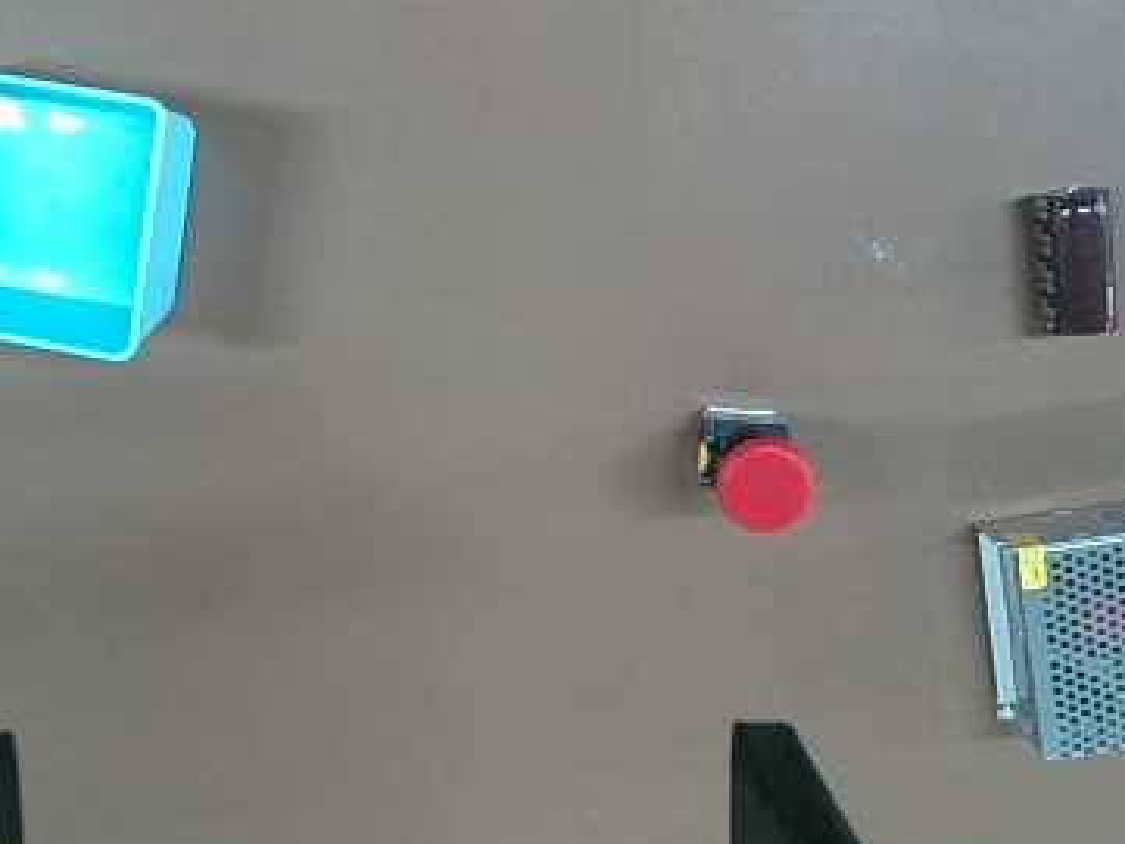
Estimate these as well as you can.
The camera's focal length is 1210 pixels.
1. Does the red cap near 765,487 surpass 19 millimeters in width?
Yes
